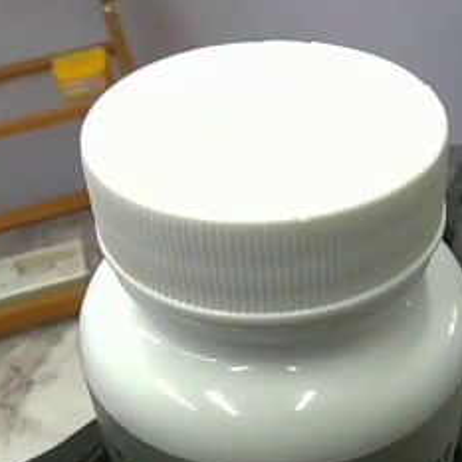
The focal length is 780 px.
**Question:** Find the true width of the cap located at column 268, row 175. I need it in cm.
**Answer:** 3.5 centimetres wide.

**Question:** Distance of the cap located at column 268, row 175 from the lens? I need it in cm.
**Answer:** Looks like 7.3 centimetres.

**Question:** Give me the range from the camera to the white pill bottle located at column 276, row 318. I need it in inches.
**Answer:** 2.9 inches.

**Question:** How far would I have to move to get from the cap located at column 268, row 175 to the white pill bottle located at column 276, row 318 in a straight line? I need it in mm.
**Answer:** approx 13 millimetres

